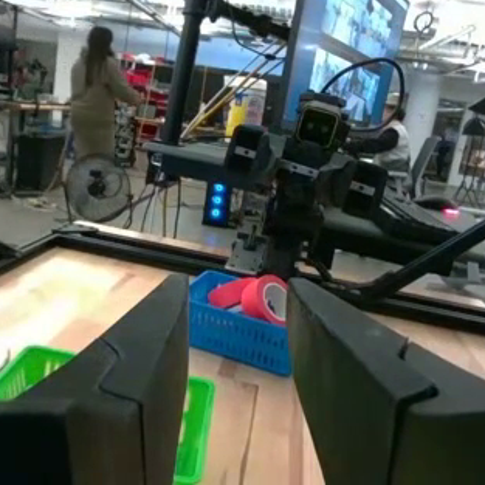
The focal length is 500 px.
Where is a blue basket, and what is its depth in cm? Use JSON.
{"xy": [231, 335], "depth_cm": 50.8}
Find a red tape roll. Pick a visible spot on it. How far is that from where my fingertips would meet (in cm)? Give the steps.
Where the fingertips would meet: at (239, 298), depth: about 11.0 cm
Red tape roll: at (262, 298), depth: about 51.6 cm
Ahead = object depth - fingertip depth = 51.6 - 11.0 = 40.6 cm
Right of the fingertips: about 6.1 cm
Down from the fingertips: about 7.1 cm
Total distance = sqrt(ahead^2 + right^2 + down^2) = sqrt(40.6^2 + 6.1^2 + 7.1^2) = 41.7 cm
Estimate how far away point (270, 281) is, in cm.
52.7
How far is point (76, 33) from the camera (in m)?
4.136
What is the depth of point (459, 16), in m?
3.851
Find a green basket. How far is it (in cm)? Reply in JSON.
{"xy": [39, 360], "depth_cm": 37.3}
